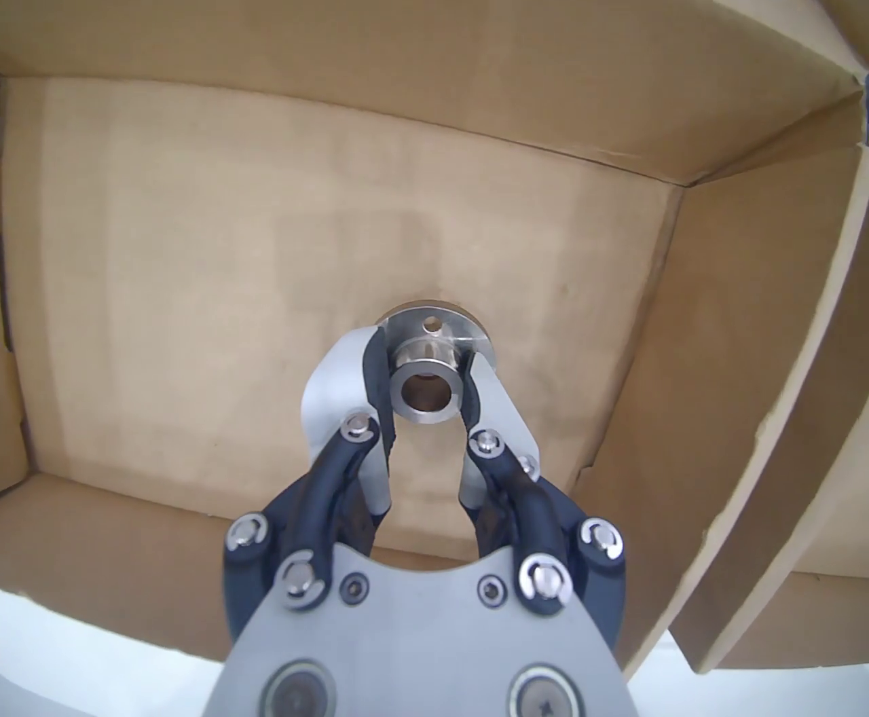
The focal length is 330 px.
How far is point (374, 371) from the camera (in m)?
0.110
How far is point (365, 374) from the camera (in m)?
0.104
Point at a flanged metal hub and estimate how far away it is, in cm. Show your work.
Position in the image: (421, 392)
Edges: (431, 301), (449, 418)
Size in the image = √((449 - 431)² + (418 - 301)²) = 118 px
Actual size ≈ 4.8 cm
Depth = focal length × actual size / size in the image = 330 × 4.8 / 118 = 13.4 cm
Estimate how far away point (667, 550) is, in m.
0.105
